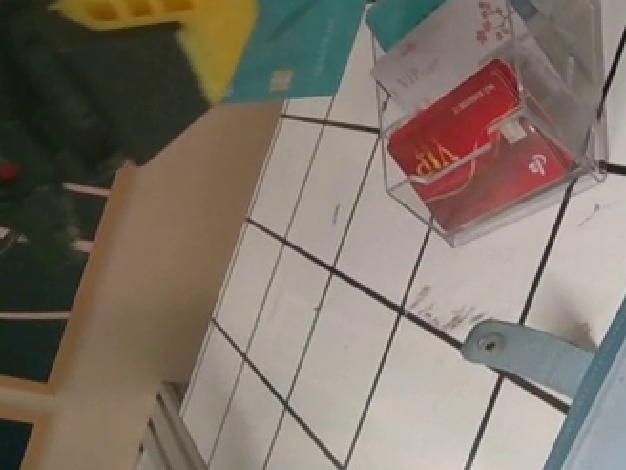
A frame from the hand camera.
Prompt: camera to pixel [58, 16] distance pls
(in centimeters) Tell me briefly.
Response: Somewhere near 22.8 centimeters.

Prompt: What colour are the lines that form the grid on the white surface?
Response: Black.

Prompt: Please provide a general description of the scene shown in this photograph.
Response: The photograph shows a white surface marked with a grid of dark lines, on which a clear plastic holder containing several cards stands. A gripper with dark and yellow parts at the upper left appears to hold another card. Part of a light blue object with a strap is visible at the lower right.

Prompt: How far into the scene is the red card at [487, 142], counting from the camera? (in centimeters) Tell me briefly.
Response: Roughly 33.4 centimeters from the viewpoint.

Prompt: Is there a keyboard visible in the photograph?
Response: No, there is not.

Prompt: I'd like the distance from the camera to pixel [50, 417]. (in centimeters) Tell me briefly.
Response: 76.5 centimeters from the camera.

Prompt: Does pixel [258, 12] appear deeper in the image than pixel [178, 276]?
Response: no

